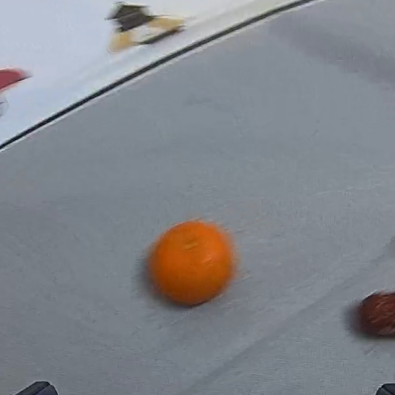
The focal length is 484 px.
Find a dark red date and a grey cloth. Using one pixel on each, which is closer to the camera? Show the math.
Dark red date: at (393, 314), depth ≈ 20.1 cm
Grey cloth: at (299, 129), depth ≈ 27.8 cm
Comparison: 20.1 < 27.8
Closer: dark red date
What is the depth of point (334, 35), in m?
0.328
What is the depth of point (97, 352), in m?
0.206
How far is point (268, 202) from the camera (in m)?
0.249
